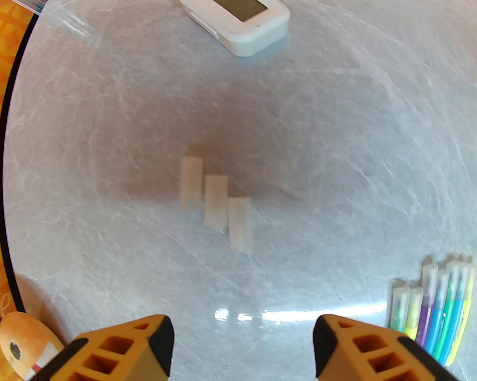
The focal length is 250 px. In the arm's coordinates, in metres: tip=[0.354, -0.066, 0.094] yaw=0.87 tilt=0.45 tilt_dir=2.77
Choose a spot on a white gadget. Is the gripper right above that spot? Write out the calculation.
White gadget: at (242, 22)
Where the gripper would land: (242, 257)
Gap right in the image ≈ 0.002 m
Gap up in the image ≈ 0.168 m
Image right, in the arm's axes = (cos(yaw), sin(yaw)) = (cos(0.87), sin(0.87)) = (0.645, 0.764)
Image up, in the arm's axes = (-sin(yaw), cos(yaw)) = (-0.764, 0.645)
Move = gap right × image right + gap up × image up = 0.002 × (0.645, 0.764) + 0.168 × (-0.764, 0.645) = (-0.127, 0.110) m
New position = tip + move = (0.354, -0.066) + (-0.127, 0.110) = (0.227, 0.044) m
Length of the move = √((-0.127)² + 0.110²) = 0.168 m
Lined up (within 0.02 m)? 0.168 ≥ 0.02, so no
